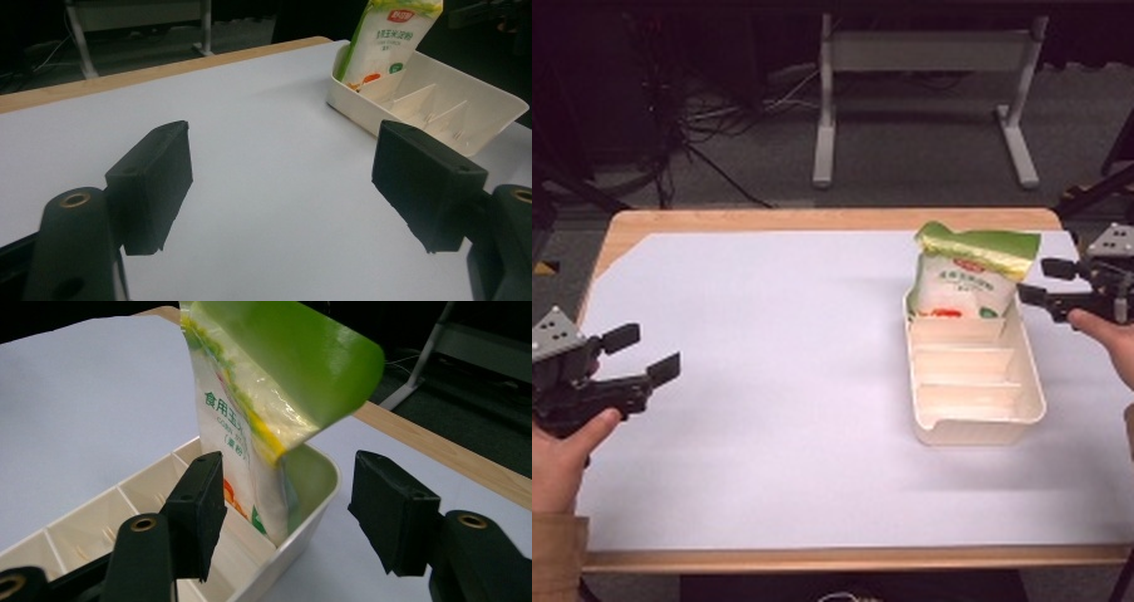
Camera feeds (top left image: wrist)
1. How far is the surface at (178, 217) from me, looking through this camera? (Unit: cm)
26.1 cm from the camera.
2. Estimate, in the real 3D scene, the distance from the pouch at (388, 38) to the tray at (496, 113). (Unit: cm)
18.4 cm
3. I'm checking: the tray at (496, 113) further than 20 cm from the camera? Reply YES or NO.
YES
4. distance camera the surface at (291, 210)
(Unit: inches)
Its depth is about 11.3 in.
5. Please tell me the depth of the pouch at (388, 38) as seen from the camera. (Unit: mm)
I'd say 392 mm.
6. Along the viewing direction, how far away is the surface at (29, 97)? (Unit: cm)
The camera is 37.9 cm from the surface at (29, 97).
